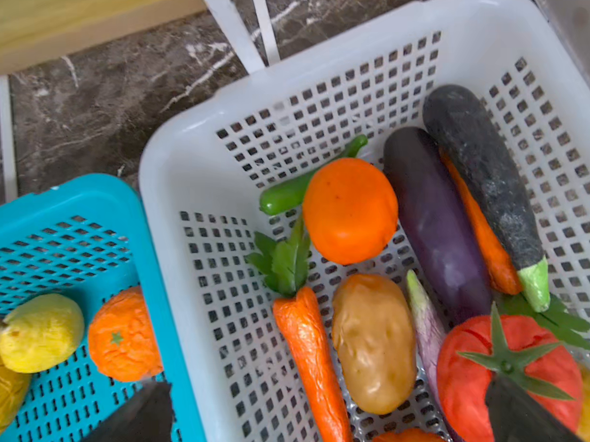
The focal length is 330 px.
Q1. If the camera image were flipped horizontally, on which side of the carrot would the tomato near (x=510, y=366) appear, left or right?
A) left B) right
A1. A) left

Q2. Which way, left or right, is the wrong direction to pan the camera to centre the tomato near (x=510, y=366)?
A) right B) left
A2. B) left

